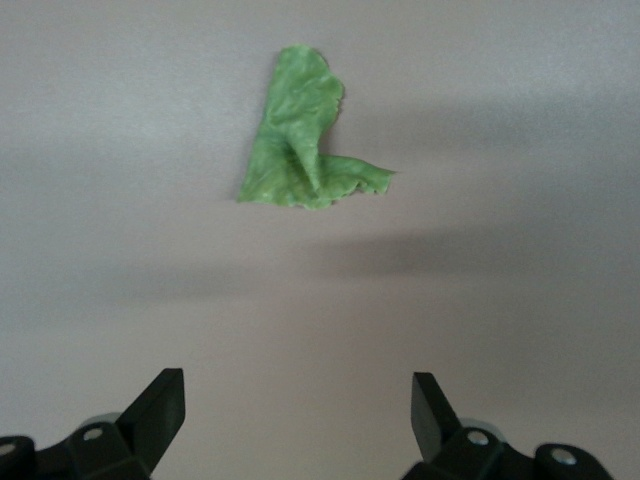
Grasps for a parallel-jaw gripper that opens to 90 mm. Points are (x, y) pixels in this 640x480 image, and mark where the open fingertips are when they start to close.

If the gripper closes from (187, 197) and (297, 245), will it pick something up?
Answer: No

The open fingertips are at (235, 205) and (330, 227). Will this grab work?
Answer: No

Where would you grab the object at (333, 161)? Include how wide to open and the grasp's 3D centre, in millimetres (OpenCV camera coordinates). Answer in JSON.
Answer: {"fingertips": [[233, 112], [354, 145]], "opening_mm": 89, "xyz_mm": [-21, -81, 274]}

